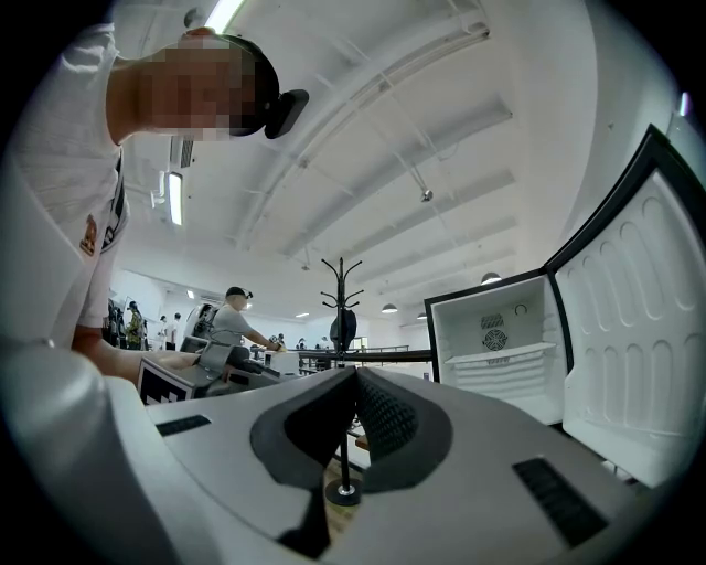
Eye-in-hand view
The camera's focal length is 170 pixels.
Looking at this photo, what's the depth of pixel (419, 214)?

about 4.00m

Between pixel (293, 213) and pixel (458, 306), which is further from where the shot was taken?

pixel (293, 213)

Tell which is farther away: pixel (441, 230) or pixel (374, 194).

pixel (441, 230)

